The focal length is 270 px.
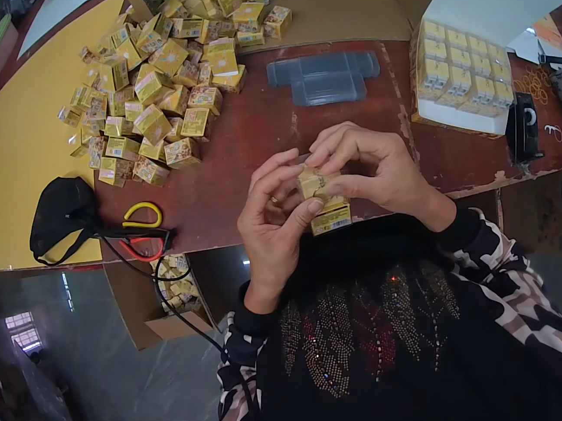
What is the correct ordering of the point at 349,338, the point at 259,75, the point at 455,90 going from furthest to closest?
1. the point at 259,75
2. the point at 455,90
3. the point at 349,338

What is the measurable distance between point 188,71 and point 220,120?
11.0 centimetres

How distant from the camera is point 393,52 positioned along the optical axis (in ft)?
1.394

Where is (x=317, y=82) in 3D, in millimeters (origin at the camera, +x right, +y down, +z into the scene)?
(56, -216, 411)

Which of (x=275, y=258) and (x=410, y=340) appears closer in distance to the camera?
(x=410, y=340)

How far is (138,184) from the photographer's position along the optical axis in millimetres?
460

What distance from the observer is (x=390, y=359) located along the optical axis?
0.201 meters

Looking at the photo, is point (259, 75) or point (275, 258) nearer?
point (275, 258)

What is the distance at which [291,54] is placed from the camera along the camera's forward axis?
443 millimetres

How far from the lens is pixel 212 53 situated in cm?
36.2

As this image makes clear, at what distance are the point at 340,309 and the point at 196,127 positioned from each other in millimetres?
350

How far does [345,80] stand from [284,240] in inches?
11.98

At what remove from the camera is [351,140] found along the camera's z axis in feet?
0.760

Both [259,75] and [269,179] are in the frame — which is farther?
[259,75]

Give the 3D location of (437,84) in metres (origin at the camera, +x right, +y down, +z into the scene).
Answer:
(0.256, -0.212, 0.354)

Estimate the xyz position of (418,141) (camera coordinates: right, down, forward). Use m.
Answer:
(0.242, -0.122, 0.417)

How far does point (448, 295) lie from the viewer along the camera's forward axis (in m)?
0.225

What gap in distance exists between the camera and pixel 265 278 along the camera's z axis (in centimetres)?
28.8

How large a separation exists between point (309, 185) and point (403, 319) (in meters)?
0.166

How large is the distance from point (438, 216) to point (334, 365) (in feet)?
0.643

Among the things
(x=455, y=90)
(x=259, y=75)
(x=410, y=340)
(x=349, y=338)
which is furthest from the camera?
(x=259, y=75)

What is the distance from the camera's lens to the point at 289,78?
41.8 centimetres

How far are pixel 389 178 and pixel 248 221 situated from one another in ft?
0.476
